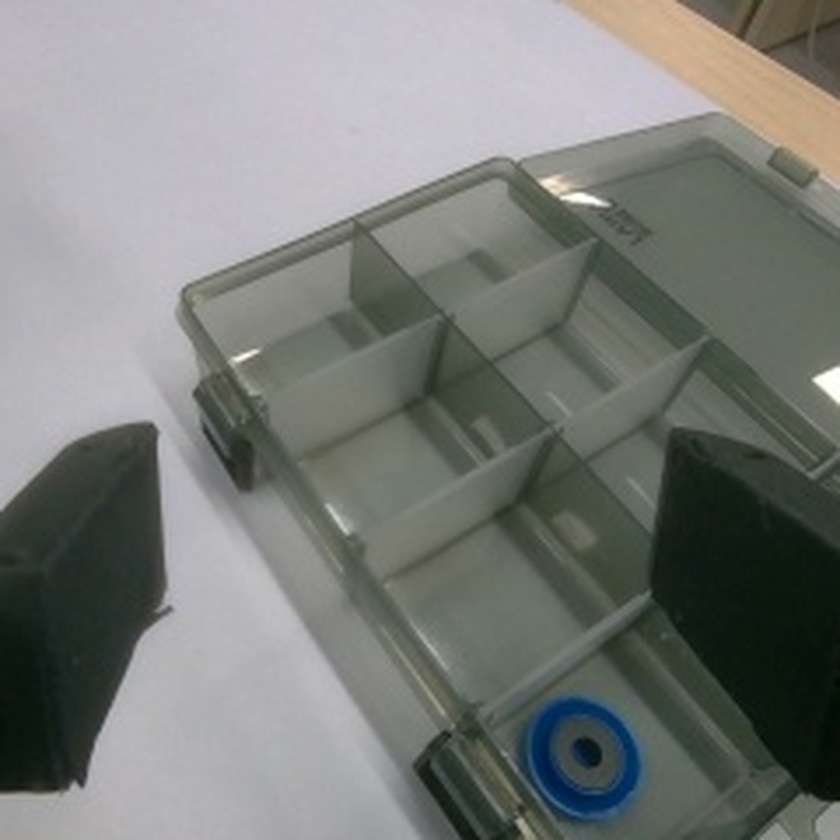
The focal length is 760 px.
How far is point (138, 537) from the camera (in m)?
0.09
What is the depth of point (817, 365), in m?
0.27
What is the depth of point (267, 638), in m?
0.21
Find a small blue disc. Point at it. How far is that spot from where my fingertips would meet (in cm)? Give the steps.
Where the fingertips would meet: at (398, 464), depth ≈ 11.2 cm
Small blue disc: at (582, 768), depth ≈ 19.0 cm
Forward = object depth - fingertip depth = 19.0 - 11.2 = 7.8 cm
Right of the fingertips ≈ 5.3 cm
Down from the fingertips ≈ 8.1 cm
Distance = sqrt(forward^2 + right^2 + down^2) = sqrt(7.8^2 + 5.3^2 + 8.1^2) = 12.4 cm
